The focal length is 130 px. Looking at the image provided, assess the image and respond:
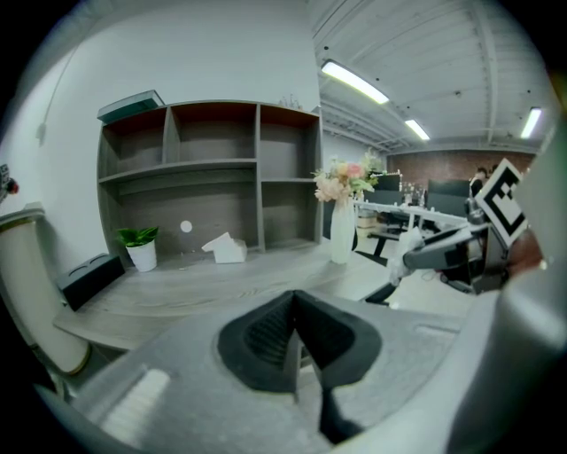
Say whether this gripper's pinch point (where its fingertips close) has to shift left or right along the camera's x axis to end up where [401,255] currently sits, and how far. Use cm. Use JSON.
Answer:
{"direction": "right", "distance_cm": 15.8}

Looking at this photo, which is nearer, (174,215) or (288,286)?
(288,286)

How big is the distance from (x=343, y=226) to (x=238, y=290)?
12.74 inches

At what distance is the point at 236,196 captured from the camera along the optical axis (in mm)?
521

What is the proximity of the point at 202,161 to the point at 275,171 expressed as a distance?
0.964ft

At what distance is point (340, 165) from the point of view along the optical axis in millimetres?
315

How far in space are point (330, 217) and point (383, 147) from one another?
4.521m

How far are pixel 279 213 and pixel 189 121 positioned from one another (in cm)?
54.0

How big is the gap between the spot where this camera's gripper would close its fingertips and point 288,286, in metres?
0.219

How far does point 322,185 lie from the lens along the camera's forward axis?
302mm

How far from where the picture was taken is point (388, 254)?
5.856 feet

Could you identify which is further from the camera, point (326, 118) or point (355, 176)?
point (326, 118)

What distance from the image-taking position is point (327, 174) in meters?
0.318

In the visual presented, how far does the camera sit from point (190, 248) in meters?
0.489

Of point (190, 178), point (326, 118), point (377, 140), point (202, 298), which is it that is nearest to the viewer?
point (202, 298)

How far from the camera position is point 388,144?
11.149ft

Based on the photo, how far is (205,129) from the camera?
41.0 cm

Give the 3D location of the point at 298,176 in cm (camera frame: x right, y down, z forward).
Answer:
(4.5, -22.7, 59.4)

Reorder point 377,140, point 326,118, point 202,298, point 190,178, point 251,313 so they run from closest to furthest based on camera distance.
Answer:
point 251,313 → point 202,298 → point 190,178 → point 326,118 → point 377,140

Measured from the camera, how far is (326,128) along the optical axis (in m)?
2.812

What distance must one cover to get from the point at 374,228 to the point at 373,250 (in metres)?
0.859

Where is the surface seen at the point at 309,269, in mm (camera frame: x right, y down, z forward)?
(63, 130, 383)

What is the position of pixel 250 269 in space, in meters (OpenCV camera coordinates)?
(-0.114, 0.132, 0.384)

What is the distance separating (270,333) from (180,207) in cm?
57.9

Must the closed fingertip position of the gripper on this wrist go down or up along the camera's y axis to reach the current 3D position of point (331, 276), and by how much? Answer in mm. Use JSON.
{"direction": "down", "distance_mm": 85}

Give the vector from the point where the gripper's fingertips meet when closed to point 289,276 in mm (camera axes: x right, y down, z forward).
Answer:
(-5, 85, 240)

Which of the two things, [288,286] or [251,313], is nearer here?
[251,313]
